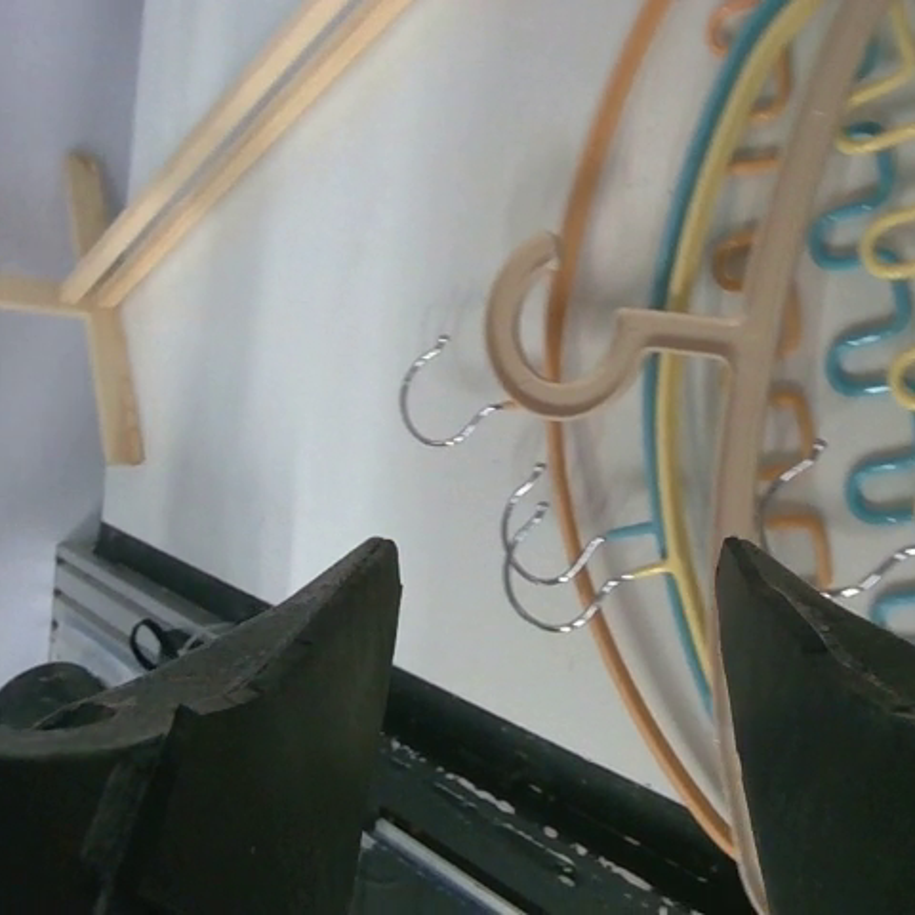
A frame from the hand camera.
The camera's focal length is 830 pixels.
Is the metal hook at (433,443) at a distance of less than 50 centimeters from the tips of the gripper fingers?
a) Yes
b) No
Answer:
a)
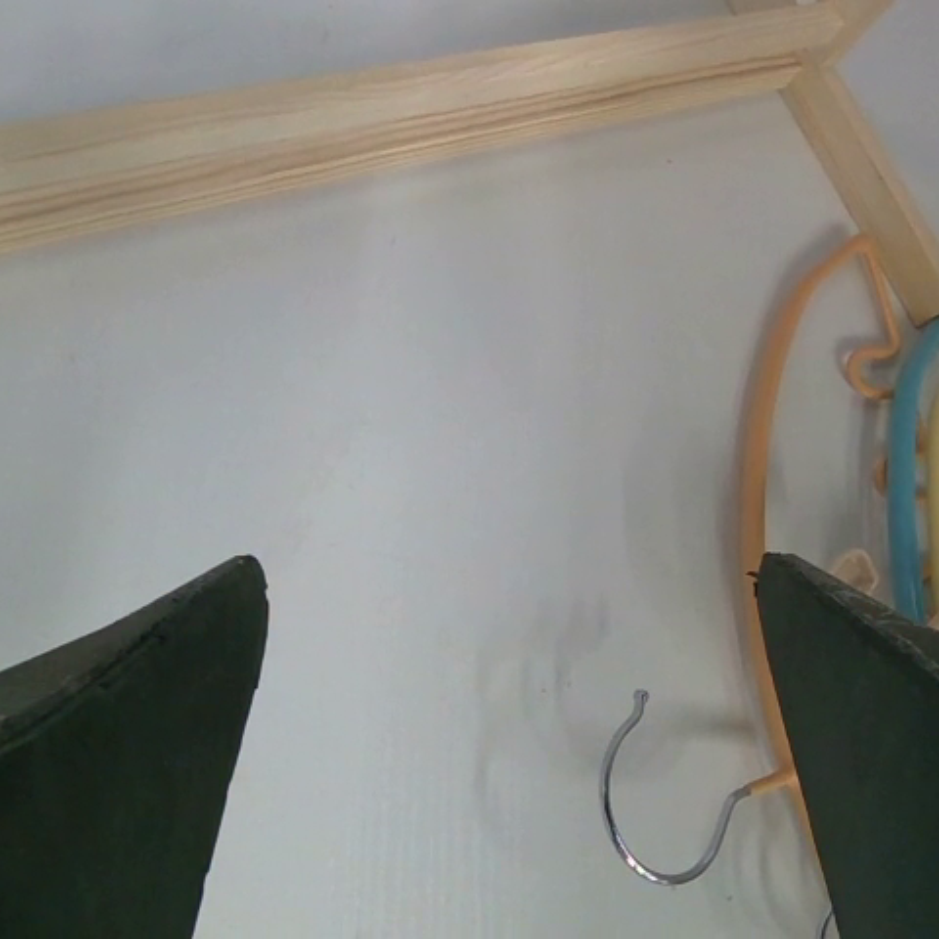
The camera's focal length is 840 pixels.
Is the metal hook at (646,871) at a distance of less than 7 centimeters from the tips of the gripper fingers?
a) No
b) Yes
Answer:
a)
